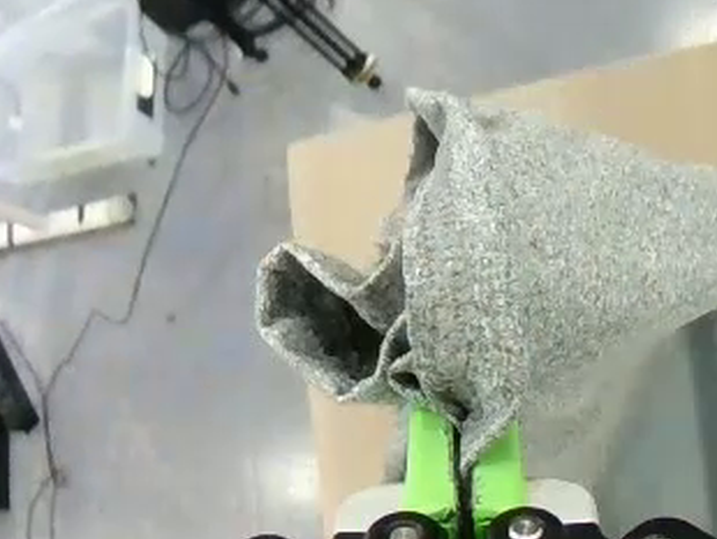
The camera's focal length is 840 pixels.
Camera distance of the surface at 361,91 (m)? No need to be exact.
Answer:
Approximately 1.7 m.
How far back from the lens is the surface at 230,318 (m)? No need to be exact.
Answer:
Approximately 1.8 m.
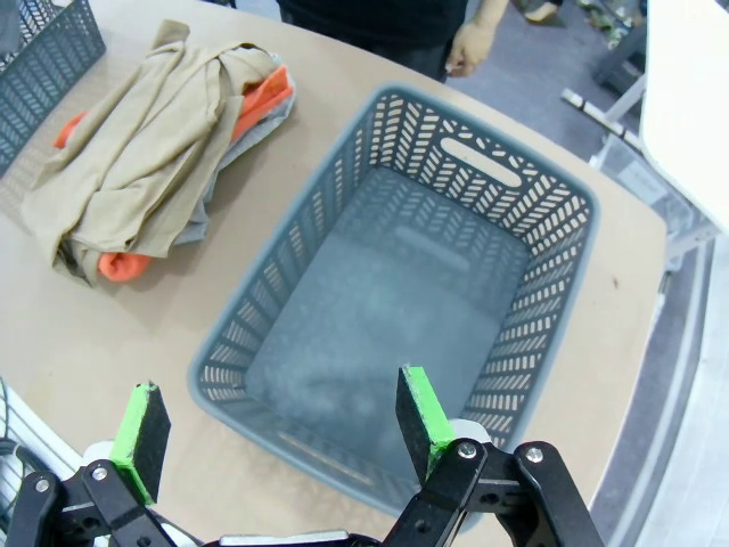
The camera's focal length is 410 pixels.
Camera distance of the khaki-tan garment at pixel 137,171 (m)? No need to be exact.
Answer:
Approximately 0.3 m.
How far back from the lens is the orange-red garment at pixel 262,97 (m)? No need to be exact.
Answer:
Approximately 0.4 m.
